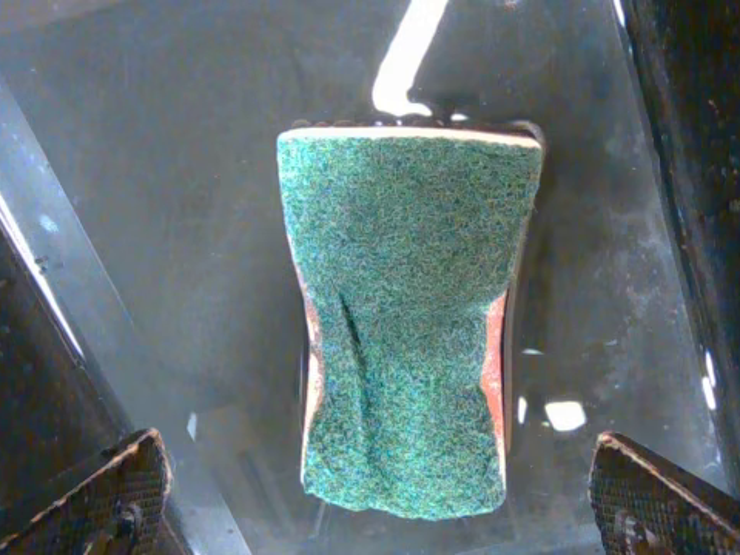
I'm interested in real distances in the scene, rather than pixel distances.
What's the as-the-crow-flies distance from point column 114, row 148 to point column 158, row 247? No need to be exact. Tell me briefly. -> Straight line: 28 millimetres.
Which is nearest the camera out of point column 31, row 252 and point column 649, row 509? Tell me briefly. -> Closer: point column 649, row 509
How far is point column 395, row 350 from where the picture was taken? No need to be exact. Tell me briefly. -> Somewhere near 113 millimetres.
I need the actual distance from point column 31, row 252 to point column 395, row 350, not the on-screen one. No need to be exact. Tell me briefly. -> roughly 110 millimetres
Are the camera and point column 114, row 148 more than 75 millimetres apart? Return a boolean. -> True
